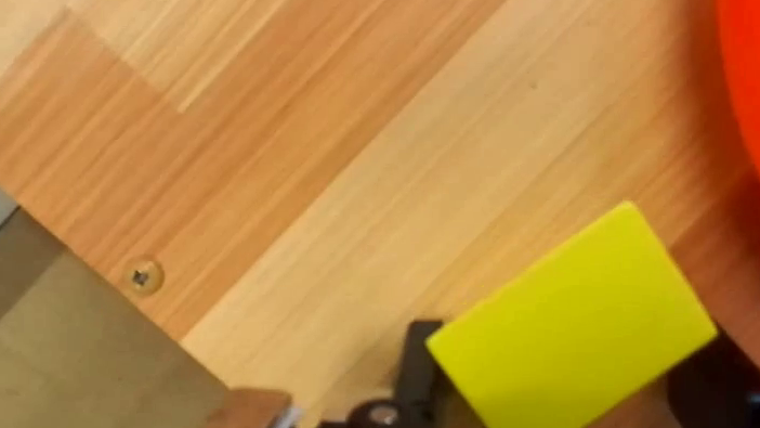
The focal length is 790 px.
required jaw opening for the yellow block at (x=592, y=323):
3 centimetres
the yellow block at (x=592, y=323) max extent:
5 centimetres
